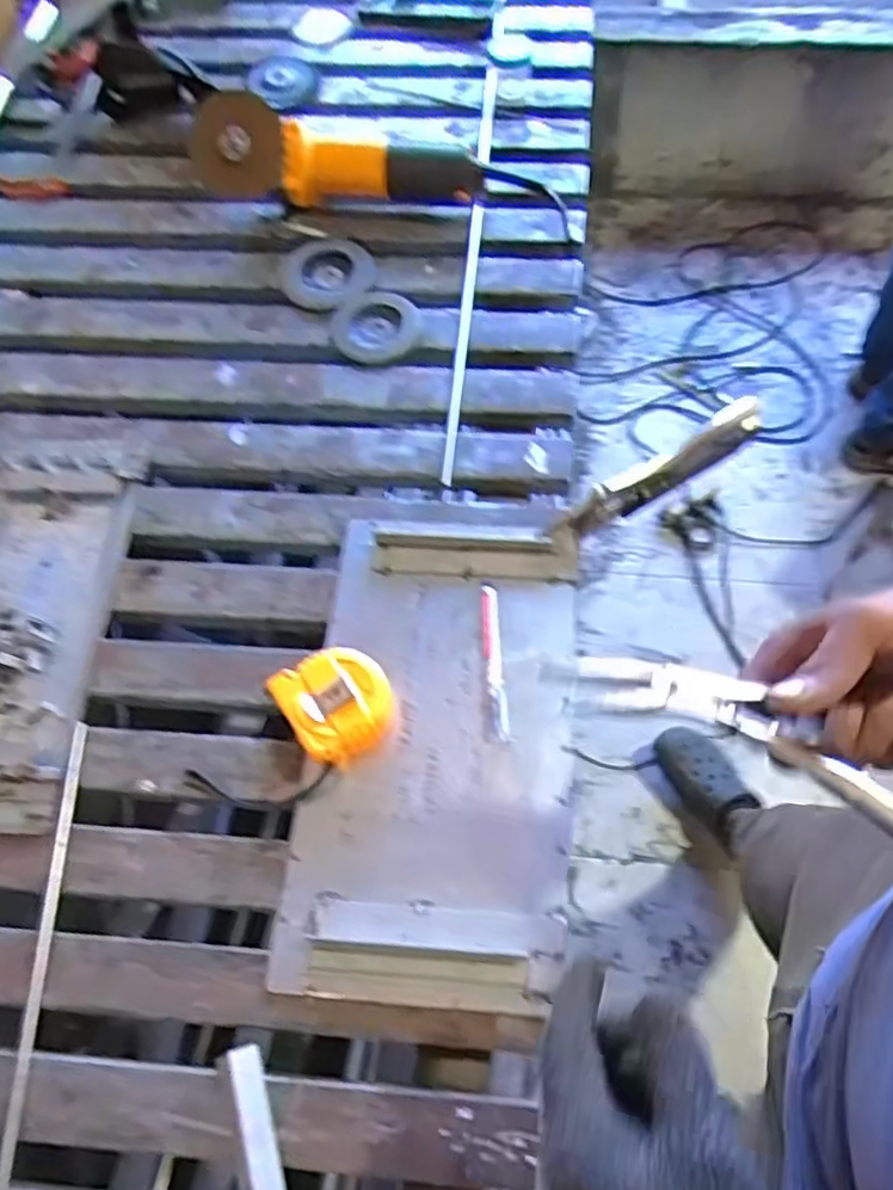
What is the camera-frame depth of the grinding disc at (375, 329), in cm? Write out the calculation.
Opposite edges: (328, 329), (422, 329)
Physical size across the view ≈ 9.2 cm
Size in pixels = 422 − 328 = 94 px
Focal length ≈ 760 px
Distance from the camera = focal length × physical size ÷ size in pixels = 760 × 9.2 ÷ 94 = 74.4 cm
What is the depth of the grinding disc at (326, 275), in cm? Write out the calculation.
Opposite edges: (278, 275), (375, 275)
Physical size across the view ≈ 9.9 cm
Size in pixels = 375 − 278 = 97 px
Distance from the camera = focal length × physical size ÷ size in pixels = 760 × 9.9 ÷ 97 = 77.6 cm
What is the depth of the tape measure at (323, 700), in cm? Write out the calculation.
Opposite edges: (309, 655), (369, 753)
Physical size across the view ≈ 8.7 cm
Size in pixels = √((369 − 309)² + (753 − 655)²) = 115 px
Distance from the camera = focal length × physical size ÷ size in pixels = 760 × 8.7 ÷ 115 = 57.5 cm
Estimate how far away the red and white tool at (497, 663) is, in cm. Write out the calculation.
Opposite edges: (485, 584), (501, 742)
Physical size across the view ≈ 12.6 cm
Size in pixels = √((501 − 485)² + (742 − 584)²) = 159 px
Distance from the camera = focal length × physical size ÷ size in pixels = 760 × 12.6 ÷ 159 = 60.2 cm
